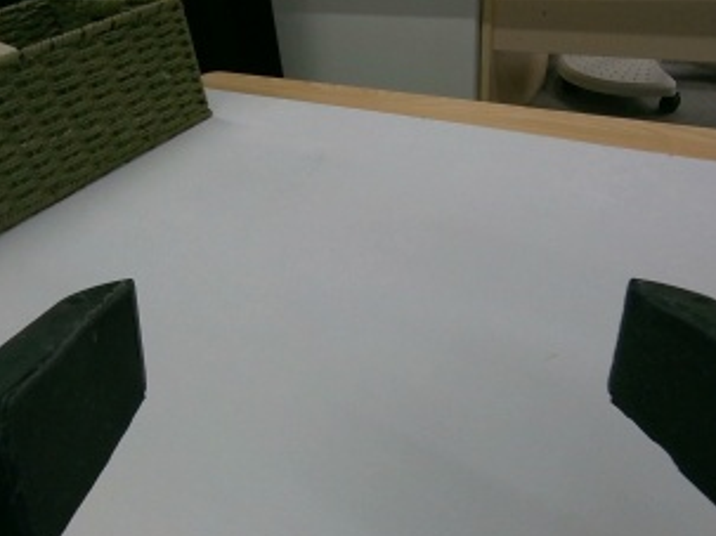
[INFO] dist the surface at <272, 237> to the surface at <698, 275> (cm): 25.3
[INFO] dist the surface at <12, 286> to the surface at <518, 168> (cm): 37.4
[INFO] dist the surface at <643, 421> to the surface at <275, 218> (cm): 31.2
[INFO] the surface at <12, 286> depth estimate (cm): 34.7
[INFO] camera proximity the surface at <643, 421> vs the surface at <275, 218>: surface at <643, 421>
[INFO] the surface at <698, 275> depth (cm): 28.2
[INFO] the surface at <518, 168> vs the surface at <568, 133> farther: surface at <568, 133>
